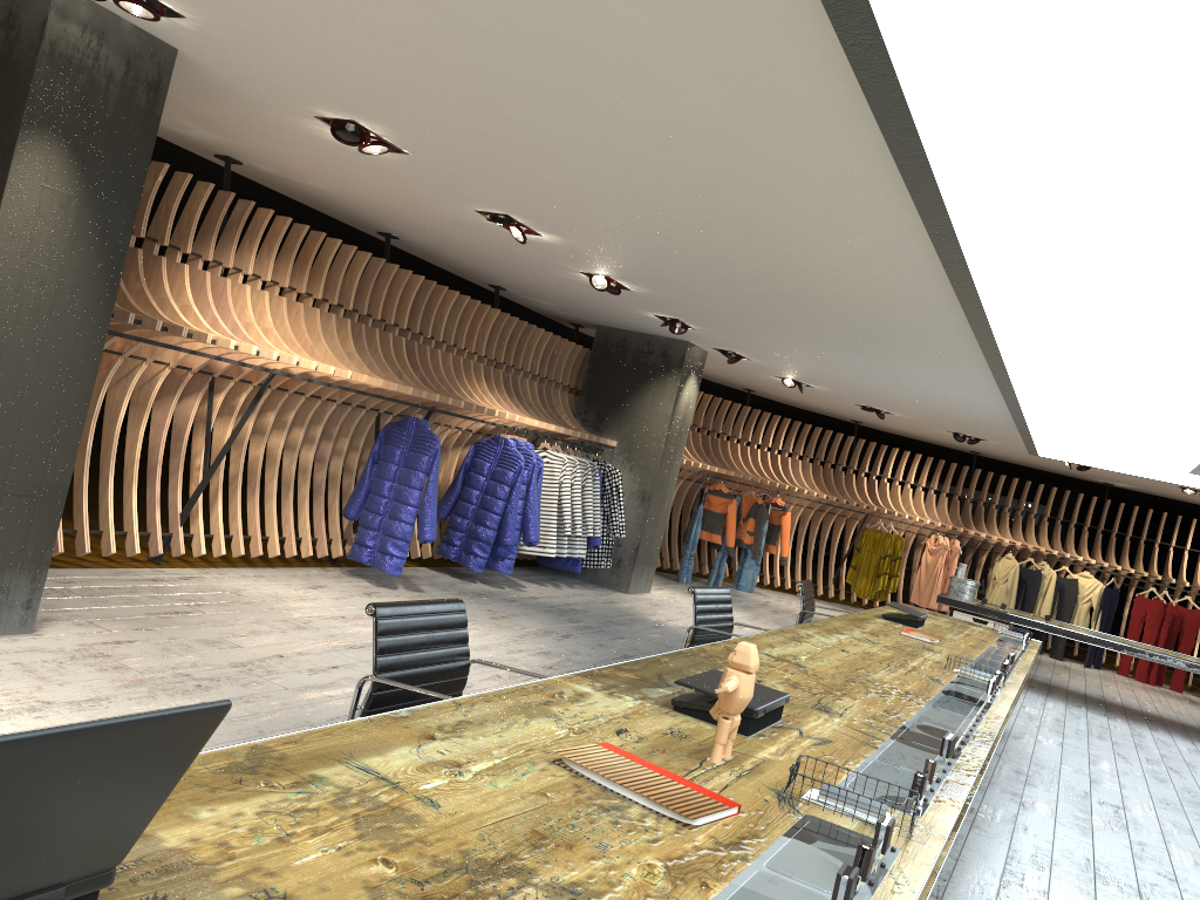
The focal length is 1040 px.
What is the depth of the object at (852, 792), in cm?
246.4
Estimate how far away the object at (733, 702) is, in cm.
257.9
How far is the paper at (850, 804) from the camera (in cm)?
246.5
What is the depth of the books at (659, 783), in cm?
224.2
